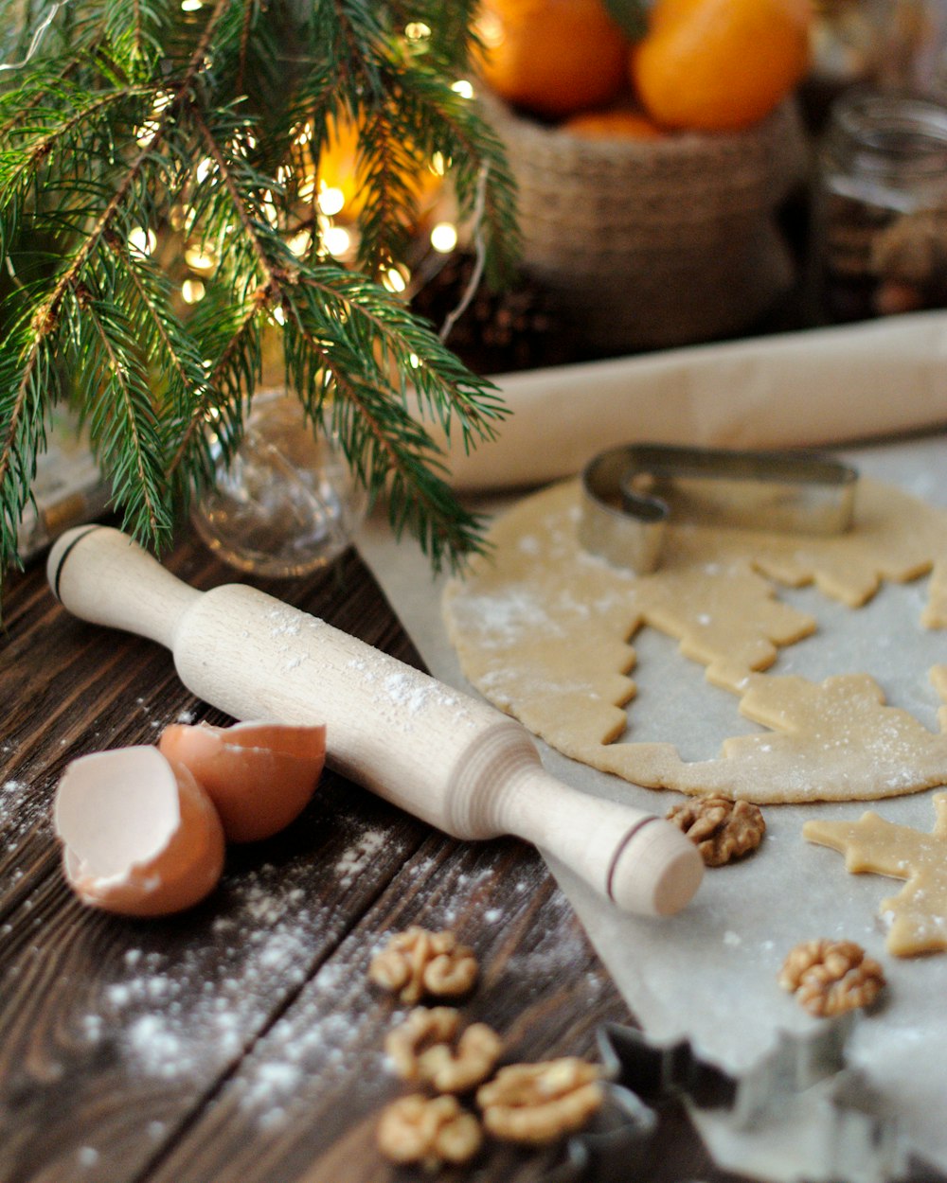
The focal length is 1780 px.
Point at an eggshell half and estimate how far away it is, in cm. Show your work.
Pixel: (137, 833)
Edges: (70, 765), (203, 898)
Size in the image = √((203 - 70)² + (898 - 765)²) = 188 px
Real size ≈ 4.5 cm
Distance = focal length · real size / size in the image = 1780 · 4.5 / 188 = 42.6 cm
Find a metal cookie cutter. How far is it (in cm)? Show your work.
Pixel: (706, 496)
Edges: (581, 507), (856, 482)
Size in the image = √((856 - 581)² + (507 - 482)²) = 276 px
Real size ≈ 8.8 cm
Distance = focal length · real size / size in the image = 1780 · 8.8 / 276 = 56.8 cm
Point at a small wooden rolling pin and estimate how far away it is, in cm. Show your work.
Pixel: (374, 720)
Edges: (52, 550), (696, 886)
Size in the image = √((696 - 52)² + (886 - 550)²) = 726 px
Real size ≈ 18.4 cm
Distance = focal length · real size / size in the image = 1780 · 18.4 / 726 = 45.1 cm
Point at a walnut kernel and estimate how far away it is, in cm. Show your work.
Pixel: (540, 1099)
Edges: (483, 1113), (600, 1085)
Size in the image = √((600 - 483)² + (1113 - 1085)²) = 120 px
Real size ≈ 2.7 cm
Distance = focal length · real size / size in the image = 1780 · 2.7 / 120 = 40.0 cm
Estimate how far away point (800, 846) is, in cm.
45.7
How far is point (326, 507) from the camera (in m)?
0.542
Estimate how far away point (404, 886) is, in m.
0.444
